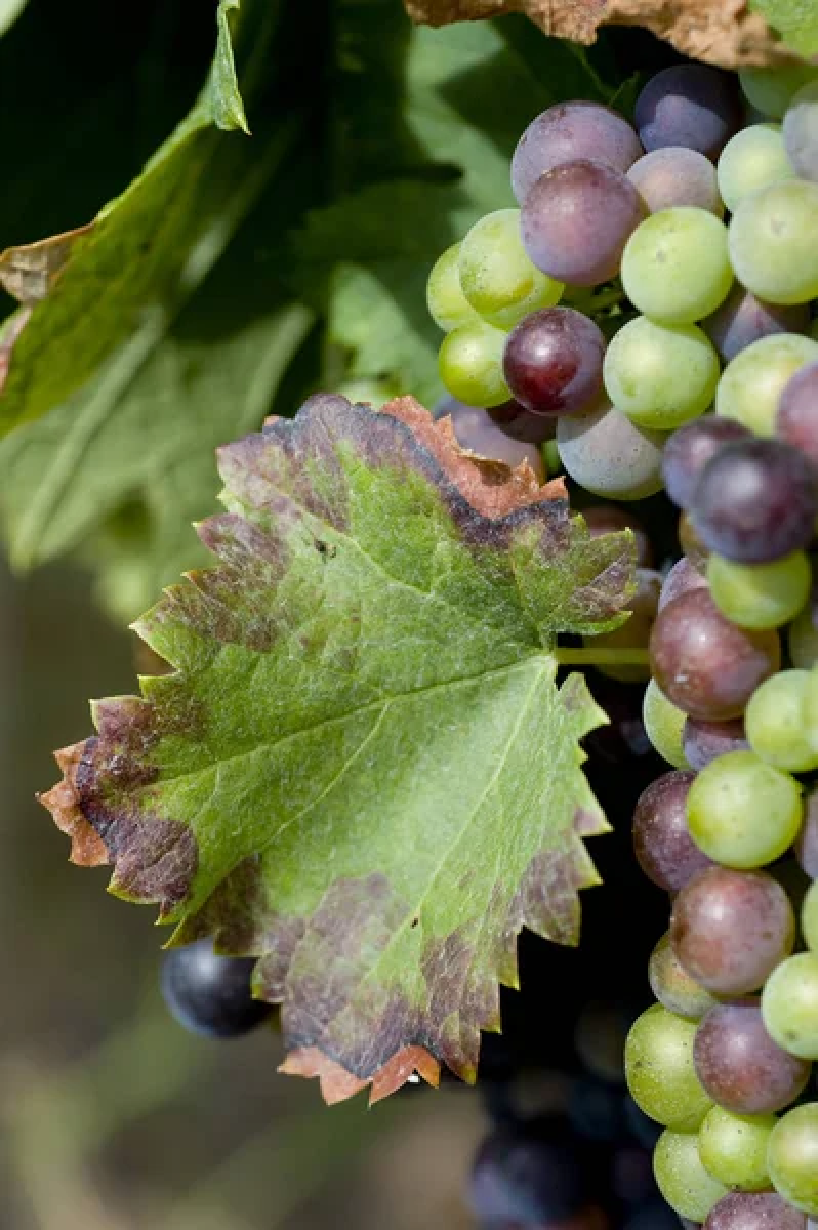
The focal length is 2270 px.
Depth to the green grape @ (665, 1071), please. 0.249 meters
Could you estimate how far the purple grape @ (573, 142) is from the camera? 0.247 meters
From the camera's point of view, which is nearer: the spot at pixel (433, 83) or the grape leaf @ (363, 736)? the grape leaf @ (363, 736)
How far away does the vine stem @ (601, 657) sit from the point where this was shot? 0.262 meters
